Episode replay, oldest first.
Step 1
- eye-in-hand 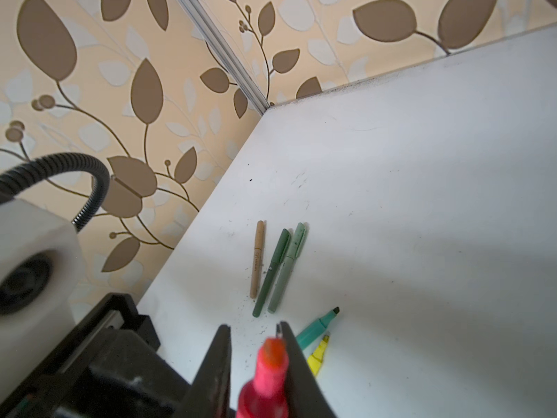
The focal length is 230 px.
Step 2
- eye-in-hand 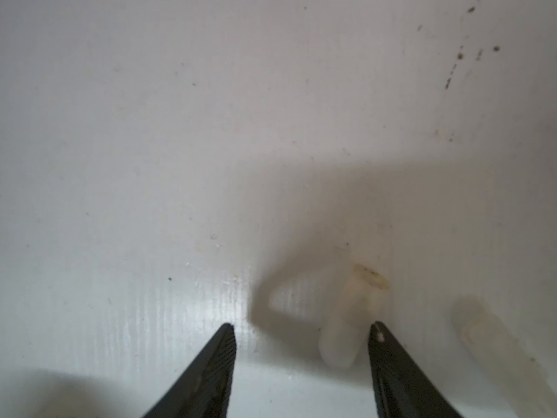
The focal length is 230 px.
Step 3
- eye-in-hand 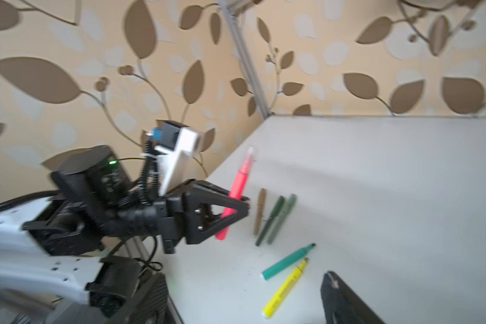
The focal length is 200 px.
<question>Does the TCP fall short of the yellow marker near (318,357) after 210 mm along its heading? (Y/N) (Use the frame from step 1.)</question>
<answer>N</answer>
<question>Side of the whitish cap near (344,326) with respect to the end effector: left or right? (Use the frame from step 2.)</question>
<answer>Going by the photo, right.</answer>
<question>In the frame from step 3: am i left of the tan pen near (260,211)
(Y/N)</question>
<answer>Y</answer>
